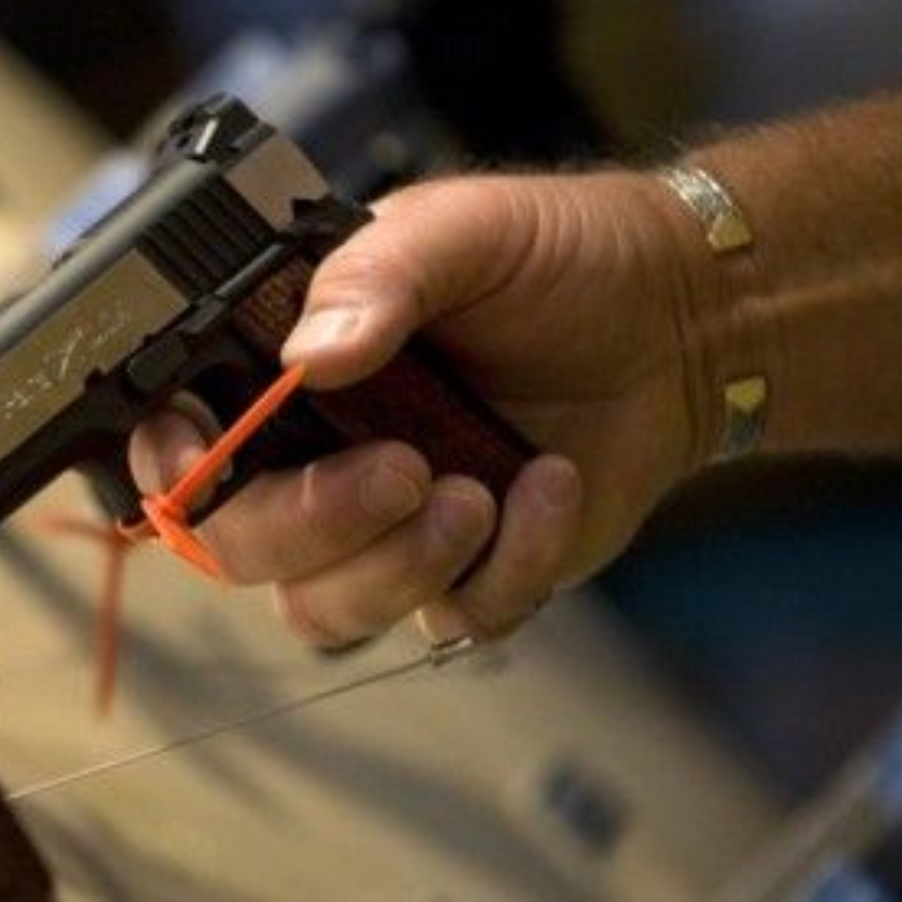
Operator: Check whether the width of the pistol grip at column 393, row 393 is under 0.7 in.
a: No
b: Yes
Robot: a
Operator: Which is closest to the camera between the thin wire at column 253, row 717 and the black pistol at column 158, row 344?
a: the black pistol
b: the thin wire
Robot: a
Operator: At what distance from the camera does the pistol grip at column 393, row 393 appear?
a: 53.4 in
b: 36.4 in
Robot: b
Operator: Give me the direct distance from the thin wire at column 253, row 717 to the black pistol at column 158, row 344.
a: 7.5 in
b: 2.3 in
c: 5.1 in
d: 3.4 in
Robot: a
